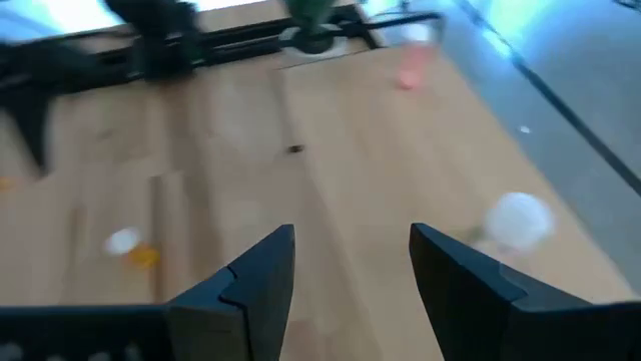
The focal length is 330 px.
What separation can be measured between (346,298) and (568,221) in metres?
0.232

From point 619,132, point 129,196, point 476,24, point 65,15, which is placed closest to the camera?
point 129,196

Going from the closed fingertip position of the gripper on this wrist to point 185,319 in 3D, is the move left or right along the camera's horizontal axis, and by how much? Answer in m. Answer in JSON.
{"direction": "left", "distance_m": 0.028}

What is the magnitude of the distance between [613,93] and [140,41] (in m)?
2.241

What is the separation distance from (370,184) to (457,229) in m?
0.081

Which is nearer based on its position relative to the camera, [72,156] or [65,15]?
[72,156]

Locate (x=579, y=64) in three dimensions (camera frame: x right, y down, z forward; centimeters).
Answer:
(147.3, -68.4, 186.8)

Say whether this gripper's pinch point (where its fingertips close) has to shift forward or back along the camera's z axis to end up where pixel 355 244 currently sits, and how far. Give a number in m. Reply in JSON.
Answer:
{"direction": "forward", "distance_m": 0.146}

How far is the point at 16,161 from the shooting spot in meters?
0.473

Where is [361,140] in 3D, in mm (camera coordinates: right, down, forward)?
(32, -39, 312)

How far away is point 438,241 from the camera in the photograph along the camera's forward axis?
3.52 inches

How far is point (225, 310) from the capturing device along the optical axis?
54 millimetres

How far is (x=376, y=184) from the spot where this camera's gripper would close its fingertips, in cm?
18.0

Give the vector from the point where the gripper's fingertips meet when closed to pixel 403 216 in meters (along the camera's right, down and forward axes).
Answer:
(0.052, 0.010, 0.160)

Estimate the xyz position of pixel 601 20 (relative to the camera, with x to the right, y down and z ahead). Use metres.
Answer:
(1.790, -1.053, 2.091)

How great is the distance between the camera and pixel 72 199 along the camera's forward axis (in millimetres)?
440

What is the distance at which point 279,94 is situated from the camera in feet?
1.801

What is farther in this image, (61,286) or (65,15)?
(65,15)

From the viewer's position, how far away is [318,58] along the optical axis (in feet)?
1.612

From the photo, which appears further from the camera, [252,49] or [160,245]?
[252,49]

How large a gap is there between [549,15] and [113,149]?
8.742 feet

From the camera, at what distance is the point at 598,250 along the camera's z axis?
253mm

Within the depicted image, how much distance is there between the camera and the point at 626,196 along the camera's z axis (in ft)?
4.607

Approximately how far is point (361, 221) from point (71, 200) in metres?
0.418

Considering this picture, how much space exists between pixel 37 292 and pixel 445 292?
0.482m

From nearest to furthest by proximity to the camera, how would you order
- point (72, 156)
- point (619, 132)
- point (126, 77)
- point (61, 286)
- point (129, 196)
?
point (61, 286)
point (129, 196)
point (72, 156)
point (126, 77)
point (619, 132)

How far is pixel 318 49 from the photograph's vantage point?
0.497m
